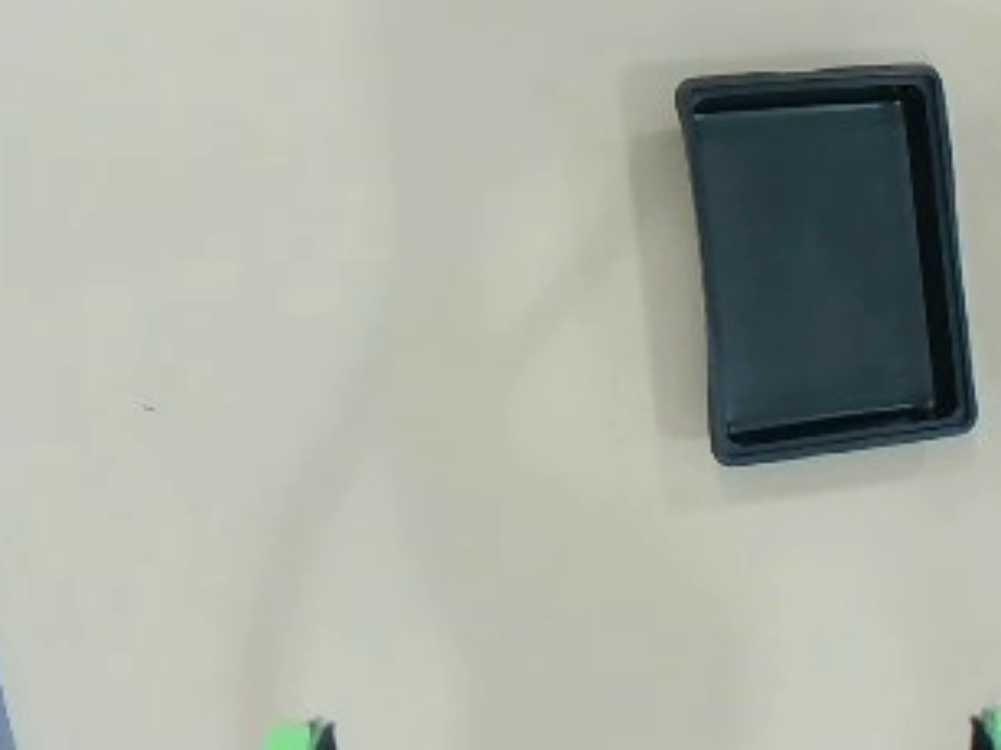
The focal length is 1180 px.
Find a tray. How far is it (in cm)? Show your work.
Pixel: (820, 167)
Edge pixels: (809, 72), (844, 448)
Apparent size = sqrt((844 - 809)^2 + (448 - 72)^2) = 378 px
Real size ≈ 18.9 cm
Distance from the camera = focal length * real size / apparent size = 1180 * 18.9 / 378 = 59.0 cm
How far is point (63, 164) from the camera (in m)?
0.544
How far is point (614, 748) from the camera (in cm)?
60.2
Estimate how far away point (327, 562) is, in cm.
57.6
